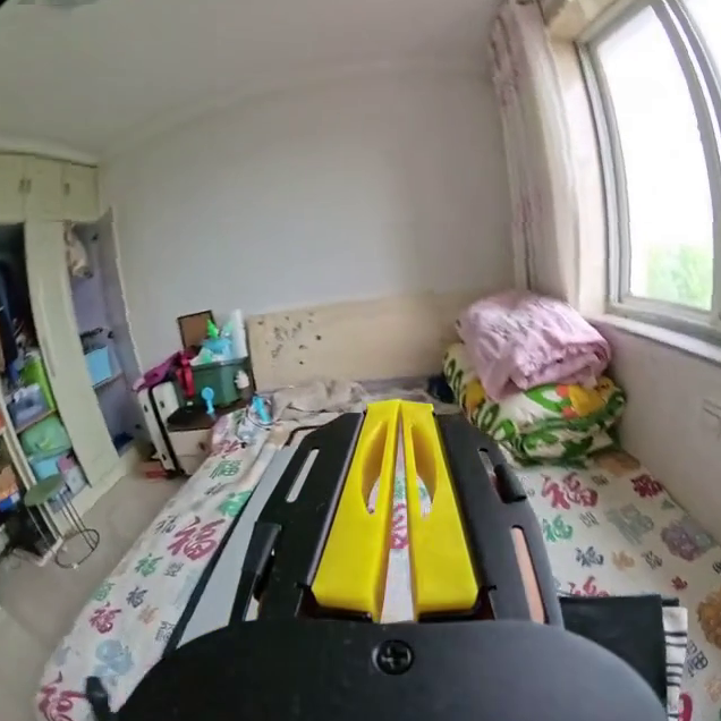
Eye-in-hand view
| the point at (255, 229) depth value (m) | 2.578 |
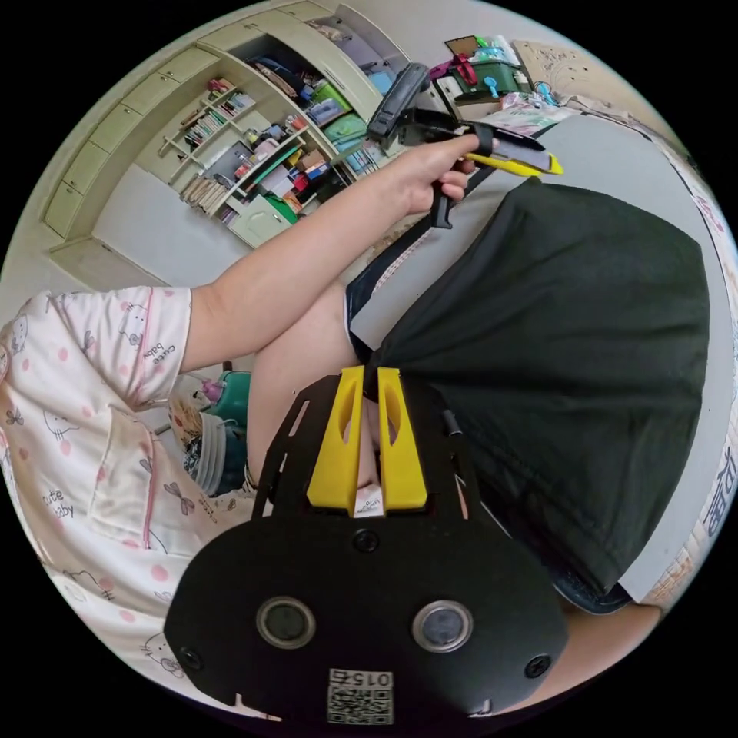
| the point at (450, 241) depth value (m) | 0.266 |
